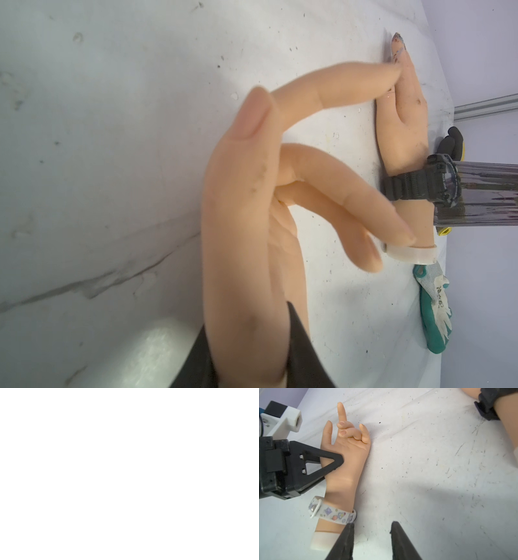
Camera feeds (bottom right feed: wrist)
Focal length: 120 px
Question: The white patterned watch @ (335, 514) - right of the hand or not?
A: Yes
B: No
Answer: B

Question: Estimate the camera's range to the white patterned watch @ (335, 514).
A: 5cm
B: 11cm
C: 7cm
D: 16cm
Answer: D

